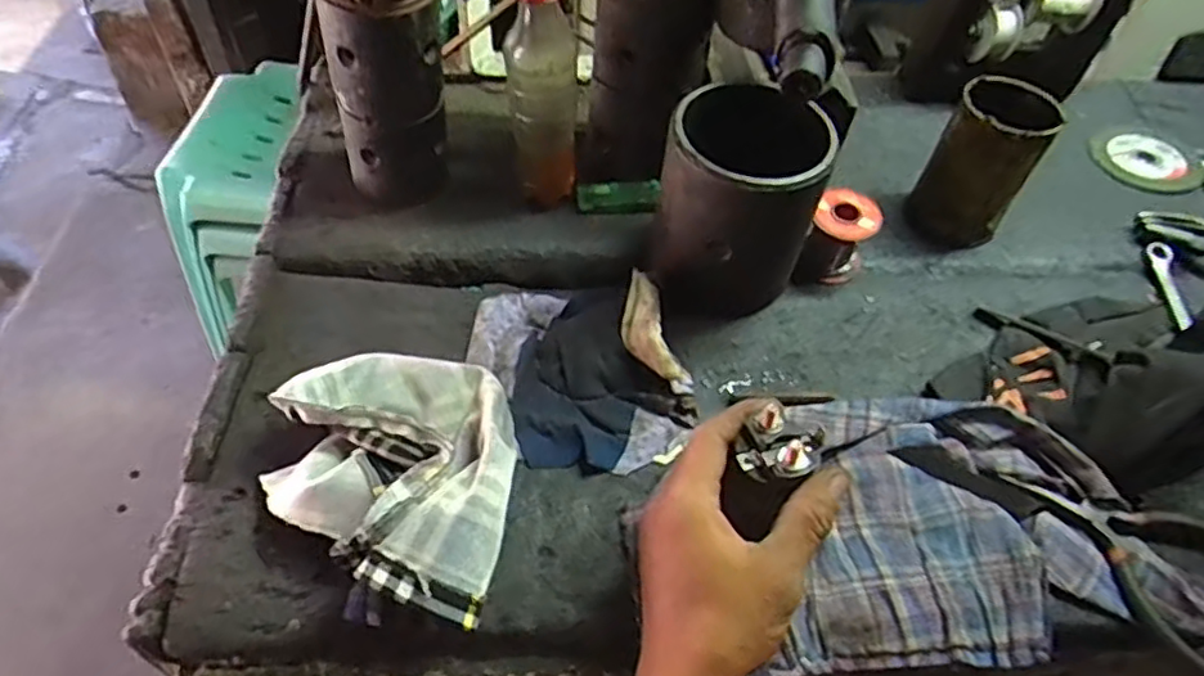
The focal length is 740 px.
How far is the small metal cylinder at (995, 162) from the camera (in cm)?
58.7
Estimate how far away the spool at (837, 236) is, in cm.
56.7
